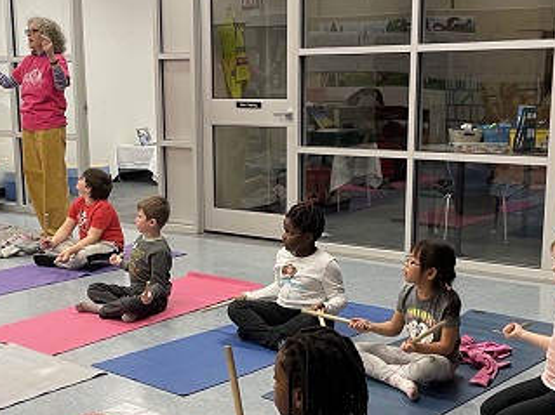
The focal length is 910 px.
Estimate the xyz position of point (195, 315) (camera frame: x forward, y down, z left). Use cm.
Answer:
(513, 61, 47)

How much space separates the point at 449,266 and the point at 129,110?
8.84m

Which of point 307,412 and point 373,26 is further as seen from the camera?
point 373,26

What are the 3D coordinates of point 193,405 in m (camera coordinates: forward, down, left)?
(3.71, 0.82, 0.34)

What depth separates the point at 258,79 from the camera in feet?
23.8

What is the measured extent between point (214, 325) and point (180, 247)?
2.37 meters

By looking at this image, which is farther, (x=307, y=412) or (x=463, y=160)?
(x=463, y=160)

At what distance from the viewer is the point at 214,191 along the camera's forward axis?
7705 millimetres

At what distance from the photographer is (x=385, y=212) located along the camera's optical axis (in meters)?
6.79

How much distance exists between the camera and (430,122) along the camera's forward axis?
6.41 m

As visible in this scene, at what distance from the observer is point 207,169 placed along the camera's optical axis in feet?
25.2

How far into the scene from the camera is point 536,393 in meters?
3.46

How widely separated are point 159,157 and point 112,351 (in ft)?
12.0

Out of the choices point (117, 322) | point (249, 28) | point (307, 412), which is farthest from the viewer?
point (249, 28)

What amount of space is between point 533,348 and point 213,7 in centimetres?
409

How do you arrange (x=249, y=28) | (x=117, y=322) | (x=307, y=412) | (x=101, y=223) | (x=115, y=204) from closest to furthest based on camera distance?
(x=307, y=412) < (x=117, y=322) < (x=101, y=223) < (x=249, y=28) < (x=115, y=204)

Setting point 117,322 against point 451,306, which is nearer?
point 451,306

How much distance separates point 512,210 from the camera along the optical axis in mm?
6377

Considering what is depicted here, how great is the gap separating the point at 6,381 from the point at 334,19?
384 cm

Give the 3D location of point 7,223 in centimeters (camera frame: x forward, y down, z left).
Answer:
(838, 15, 252)

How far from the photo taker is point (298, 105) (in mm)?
6931

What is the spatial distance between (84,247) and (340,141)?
2086 mm

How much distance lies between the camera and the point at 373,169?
674 cm
